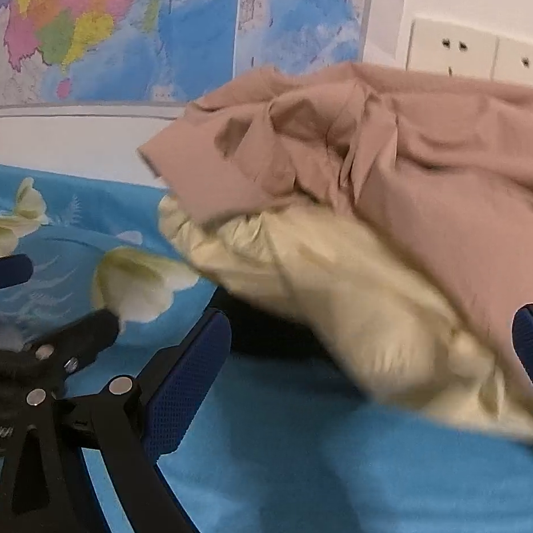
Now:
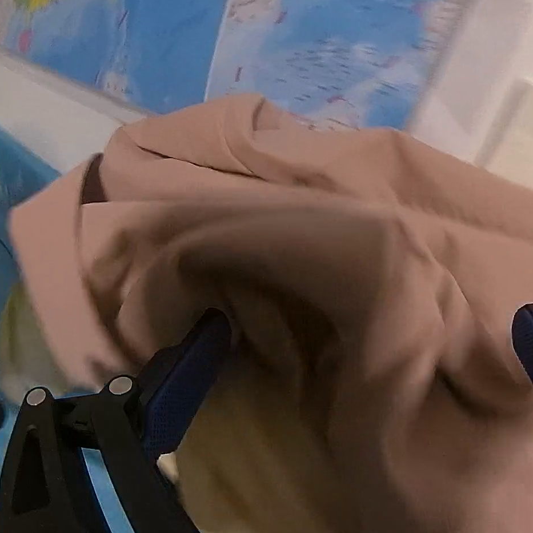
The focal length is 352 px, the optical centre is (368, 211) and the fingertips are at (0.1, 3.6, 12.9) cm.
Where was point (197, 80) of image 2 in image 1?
[226, 71]
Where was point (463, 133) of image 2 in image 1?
[388, 55]
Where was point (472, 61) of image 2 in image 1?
[382, 17]
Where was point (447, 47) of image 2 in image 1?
[365, 13]
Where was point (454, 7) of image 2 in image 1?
out of view
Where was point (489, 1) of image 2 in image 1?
out of view
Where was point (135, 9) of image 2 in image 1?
[171, 39]
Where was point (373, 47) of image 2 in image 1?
[328, 25]
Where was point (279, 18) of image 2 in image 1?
[270, 23]
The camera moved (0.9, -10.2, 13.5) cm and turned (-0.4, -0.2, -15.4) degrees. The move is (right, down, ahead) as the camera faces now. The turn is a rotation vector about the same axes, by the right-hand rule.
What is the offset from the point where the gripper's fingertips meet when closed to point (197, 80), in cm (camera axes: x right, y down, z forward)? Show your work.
In image 1: (226, 71)
Lens distortion: too large to triangulate
Estimated depth ≈ 21.0 cm
Right of the camera ≈ -11.7 cm
Down from the camera ≈ -9.0 cm
From the fingertips = (right, down, depth) − fingertips = (-11.7, -9.0, 21.0) − (0.1, 3.6, 12.9) = (-11.8, -12.6, 8.1) cm
Would the fingertips close on that exact spot? no
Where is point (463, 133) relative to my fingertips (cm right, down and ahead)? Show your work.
In image 1: (388, 55)
Lens distortion: too large to triangulate
Estimated depth ≈ 19.4 cm
Right of the camera ≈ 5.5 cm
Down from the camera ≈ -4.5 cm
From the fingertips = (right, down, depth) − fingertips = (5.5, -4.5, 19.4) − (0.1, 3.6, 12.9) = (5.4, -8.1, 6.5) cm
Would the fingertips close on that exact spot? no
